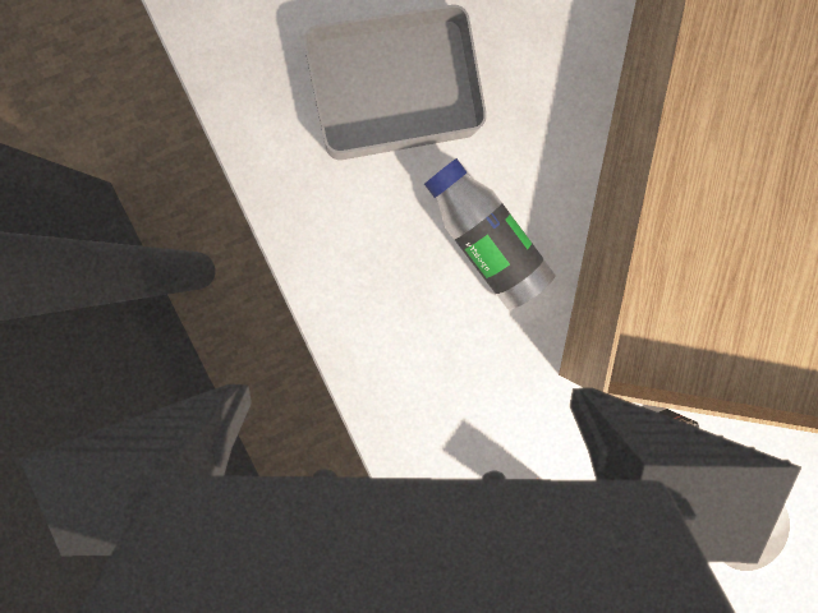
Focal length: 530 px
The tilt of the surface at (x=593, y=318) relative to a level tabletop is 90 deg.
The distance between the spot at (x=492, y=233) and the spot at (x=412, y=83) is 132 mm.
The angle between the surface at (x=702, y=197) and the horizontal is 0 deg.
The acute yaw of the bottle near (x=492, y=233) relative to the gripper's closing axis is 51 deg.
